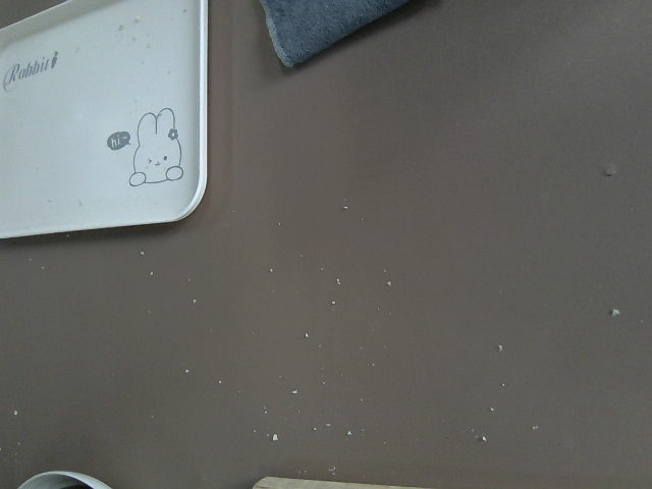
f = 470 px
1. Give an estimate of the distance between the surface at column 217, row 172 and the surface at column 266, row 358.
14.9 centimeters.
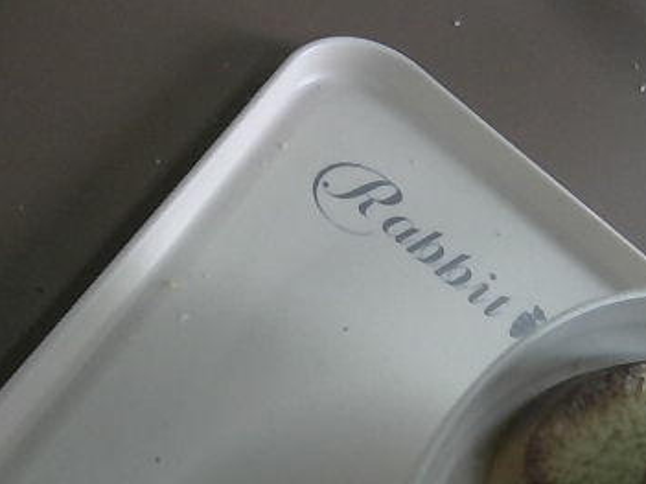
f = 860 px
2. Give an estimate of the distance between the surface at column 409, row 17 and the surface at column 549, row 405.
18.8 centimeters.
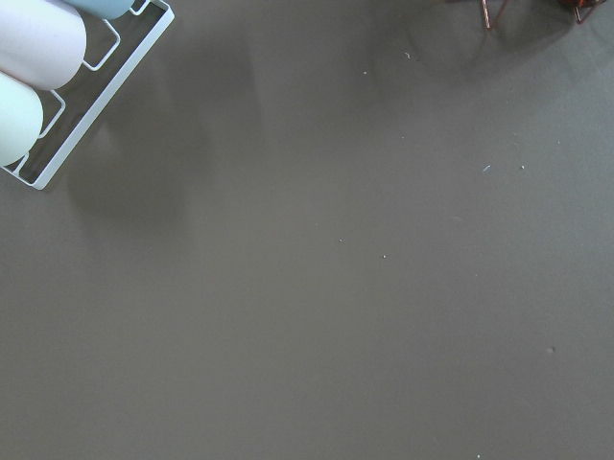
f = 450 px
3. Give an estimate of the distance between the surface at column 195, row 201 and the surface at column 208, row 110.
9.3 centimeters.
